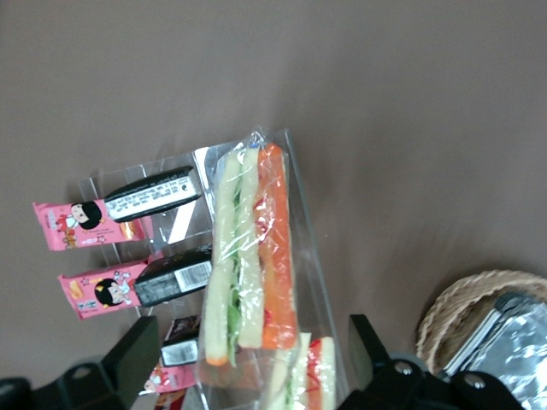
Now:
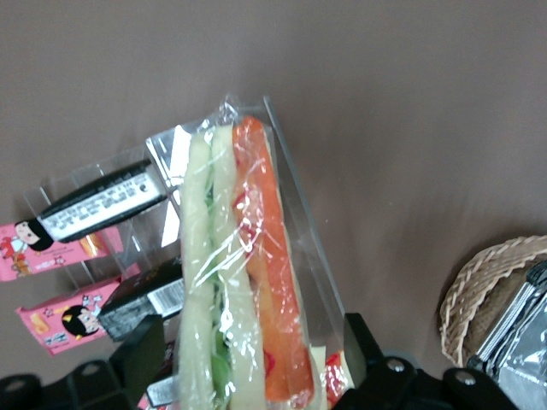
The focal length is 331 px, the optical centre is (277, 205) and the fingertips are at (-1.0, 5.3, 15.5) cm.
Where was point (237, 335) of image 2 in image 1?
[247, 295]
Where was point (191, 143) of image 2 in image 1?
[227, 159]
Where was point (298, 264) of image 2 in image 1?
[298, 268]
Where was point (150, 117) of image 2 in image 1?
[189, 130]
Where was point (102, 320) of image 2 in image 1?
[135, 288]
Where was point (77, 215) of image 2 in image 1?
[131, 202]
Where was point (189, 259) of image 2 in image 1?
[218, 240]
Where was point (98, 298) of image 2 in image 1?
[127, 275]
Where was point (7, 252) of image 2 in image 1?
[61, 226]
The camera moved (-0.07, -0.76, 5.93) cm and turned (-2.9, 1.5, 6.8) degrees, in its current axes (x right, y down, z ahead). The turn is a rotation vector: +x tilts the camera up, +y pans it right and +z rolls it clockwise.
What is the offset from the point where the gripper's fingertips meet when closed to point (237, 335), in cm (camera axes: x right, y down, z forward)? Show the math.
Match in image 1: (247, 295)
Lens distortion: small
Without the rotation = (247, 295) rotated by (2.9, -1.5, -6.8) degrees = (248, 281)
Shift in y = 281 - 335 = -54 px
Pixels from centre = 281 - 205 = 76 px
Depth = (focal length * move down - pixels from centre * move ahead) / shift = (331 * (-0.76) - 76 * 5.93) / (-54) = (-251.56 - 450.68) / (-54) = -702.24 / (-54) = 13.0 cm
Right of the camera = (x - centre x) * depth / focal length = (237 - 277) * 13.0 / 331 = -1.6 cm
Down from the camera = (y - centre y) * depth / focal length = (335 - 205) * 13.0 / 331 = 5.1 cm
Offset = (right, down, depth) - fingertips = (-1.6, 5.1, 13.0) - (-1.0, 5.3, 15.5) = (-0.6, -0.2, -2.5) cm
If I closed now, would that point be between the fingertips? yes
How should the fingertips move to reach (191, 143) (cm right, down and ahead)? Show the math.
Match in image 1: (227, 159)
Lens distortion: small
Without the rotation = (227, 159) rotated by (2.9, -1.5, -6.8) degrees = (212, 148)
Shift in x = 212 - 191 = 21 px
Pixels from centre = 212 - 277 = -65 px
Depth = (focal length * move right - pixels from centre * move ahead) / shift = (331 * (-0.07) - (-65) * 5.93) / 21 = (-23.17 - (-385.45)) / 21 = 362.28 / 21 = 17.3 cm
Right of the camera = (x - centre x) * depth / focal length = (191 - 277) * 17.3 / 331 = -4.5 cm
Down from the camera = (y - centre y) * depth / focal length = (143 - 205) * 17.3 / 331 = -3.2 cm
Offset = (right, down, depth) - fingertips = (-4.5, -3.2, 17.3) - (-1.0, 5.3, 15.5) = (-3.5, -8.5, 1.8) cm
If I closed now, would that point be between the fingertips? no
